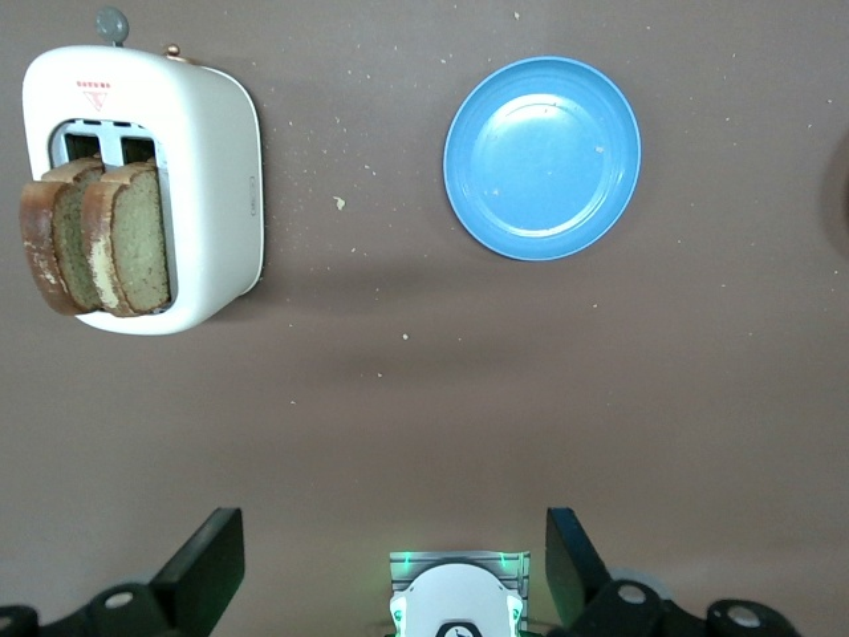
The Euclidean distance from the gripper fingertips to the toaster at <128, 105> is 0.369 m.
Measured at the fingertips, my distance to the bread at <51, 202> is 0.327 m.
